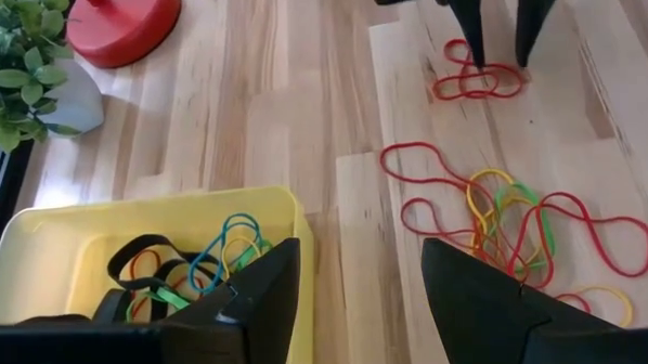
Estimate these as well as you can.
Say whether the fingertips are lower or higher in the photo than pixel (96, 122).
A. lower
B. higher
A. lower
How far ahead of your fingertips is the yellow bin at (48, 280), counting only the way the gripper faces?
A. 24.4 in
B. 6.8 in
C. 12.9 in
B. 6.8 in
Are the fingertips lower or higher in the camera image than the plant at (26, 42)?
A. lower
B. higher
A. lower
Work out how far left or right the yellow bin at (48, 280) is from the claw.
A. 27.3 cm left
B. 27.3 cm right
A. 27.3 cm left
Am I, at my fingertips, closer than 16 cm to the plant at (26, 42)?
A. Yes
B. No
B. No
